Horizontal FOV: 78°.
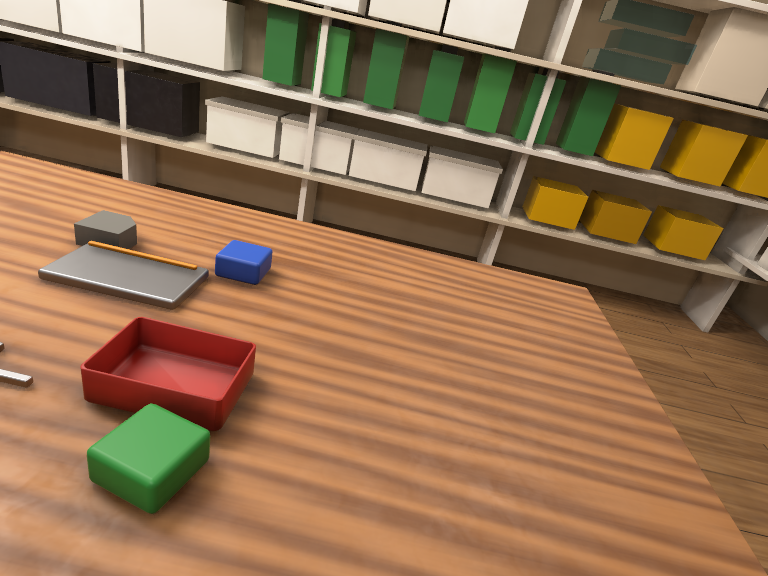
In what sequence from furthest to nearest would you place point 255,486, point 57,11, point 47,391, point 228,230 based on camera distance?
point 57,11, point 228,230, point 47,391, point 255,486

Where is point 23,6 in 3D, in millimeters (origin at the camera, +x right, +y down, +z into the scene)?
(-2099, -1639, 2750)

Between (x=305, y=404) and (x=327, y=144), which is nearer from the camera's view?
(x=305, y=404)

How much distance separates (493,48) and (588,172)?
1.049 m

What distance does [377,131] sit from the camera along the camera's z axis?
125.48 inches

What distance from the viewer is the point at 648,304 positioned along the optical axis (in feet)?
11.295

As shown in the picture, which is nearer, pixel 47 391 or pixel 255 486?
pixel 255 486

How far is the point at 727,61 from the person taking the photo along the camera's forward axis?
2.520 m

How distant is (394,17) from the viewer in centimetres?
257.6

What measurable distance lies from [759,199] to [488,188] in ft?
5.398

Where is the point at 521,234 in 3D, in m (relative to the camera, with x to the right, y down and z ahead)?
(0.989, -0.385, 3.397)

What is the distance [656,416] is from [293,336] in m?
0.648

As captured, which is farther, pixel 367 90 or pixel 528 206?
pixel 528 206

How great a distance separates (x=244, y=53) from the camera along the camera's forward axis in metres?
3.060

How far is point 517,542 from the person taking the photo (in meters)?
0.547

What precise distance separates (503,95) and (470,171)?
0.466 m

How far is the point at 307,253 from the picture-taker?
3.672 feet

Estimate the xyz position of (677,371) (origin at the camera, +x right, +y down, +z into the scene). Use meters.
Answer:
(1.647, 0.468, 2.649)

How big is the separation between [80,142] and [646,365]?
4.050 m

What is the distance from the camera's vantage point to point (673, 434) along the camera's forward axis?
2.593ft

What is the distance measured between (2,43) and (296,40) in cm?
182.6

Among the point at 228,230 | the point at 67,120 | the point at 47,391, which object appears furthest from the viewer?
the point at 67,120

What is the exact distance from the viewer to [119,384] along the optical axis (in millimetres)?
575
